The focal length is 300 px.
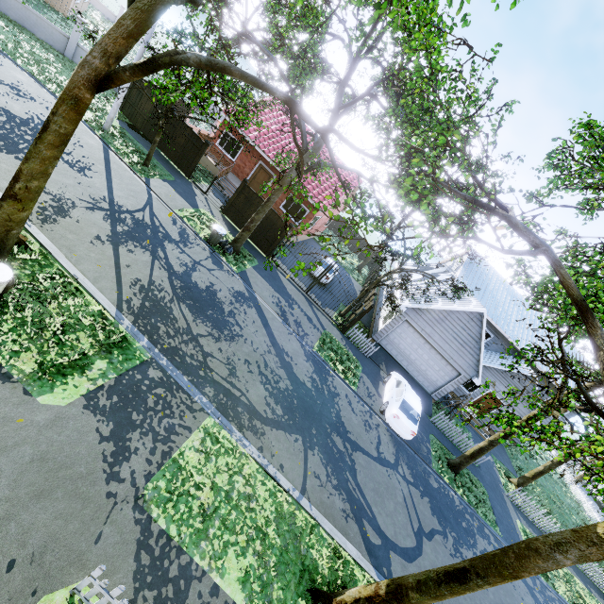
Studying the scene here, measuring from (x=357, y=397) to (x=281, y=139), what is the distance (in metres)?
19.9

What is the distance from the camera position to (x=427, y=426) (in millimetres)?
17766

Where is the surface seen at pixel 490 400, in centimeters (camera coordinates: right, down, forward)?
(1507, 789, 2417)

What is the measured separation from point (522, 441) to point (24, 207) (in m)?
13.3

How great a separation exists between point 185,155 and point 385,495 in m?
20.5

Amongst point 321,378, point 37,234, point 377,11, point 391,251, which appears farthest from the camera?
point 391,251

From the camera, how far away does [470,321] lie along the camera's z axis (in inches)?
719

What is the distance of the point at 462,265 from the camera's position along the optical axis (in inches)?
1046

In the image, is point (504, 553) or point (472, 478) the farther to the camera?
point (472, 478)

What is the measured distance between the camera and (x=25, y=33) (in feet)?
58.2

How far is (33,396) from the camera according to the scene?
5871 millimetres

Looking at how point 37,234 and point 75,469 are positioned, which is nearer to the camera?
point 75,469

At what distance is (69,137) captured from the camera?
6.41 metres

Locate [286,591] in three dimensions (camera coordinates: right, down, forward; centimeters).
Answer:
(-34, 629, 657)

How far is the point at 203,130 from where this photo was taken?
26.2m

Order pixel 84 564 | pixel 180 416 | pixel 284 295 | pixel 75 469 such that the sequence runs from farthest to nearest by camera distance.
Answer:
1. pixel 284 295
2. pixel 180 416
3. pixel 75 469
4. pixel 84 564

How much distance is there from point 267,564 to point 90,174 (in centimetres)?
1484

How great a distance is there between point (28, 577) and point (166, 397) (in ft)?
12.6

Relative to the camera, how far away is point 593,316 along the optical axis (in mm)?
5391

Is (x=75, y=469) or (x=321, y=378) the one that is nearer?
(x=75, y=469)

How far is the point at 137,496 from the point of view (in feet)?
19.3

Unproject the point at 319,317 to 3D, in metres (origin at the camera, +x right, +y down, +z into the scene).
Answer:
(1.04, 0.93, 18.03)

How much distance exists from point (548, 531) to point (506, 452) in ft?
21.6
